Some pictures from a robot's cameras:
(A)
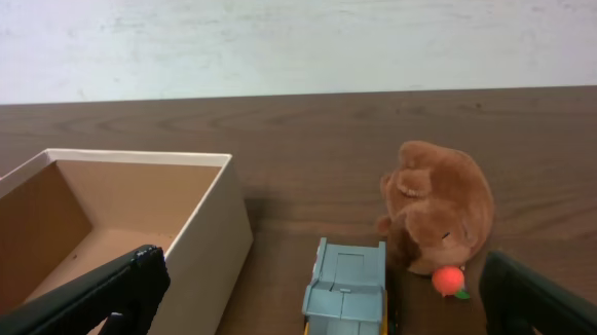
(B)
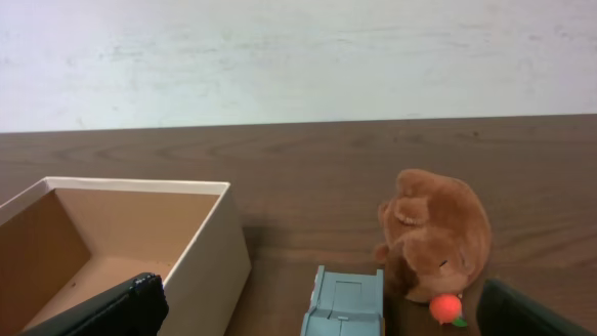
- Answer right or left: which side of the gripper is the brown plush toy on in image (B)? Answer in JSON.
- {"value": "right"}
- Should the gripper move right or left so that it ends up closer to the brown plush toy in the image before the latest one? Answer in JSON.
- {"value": "right"}
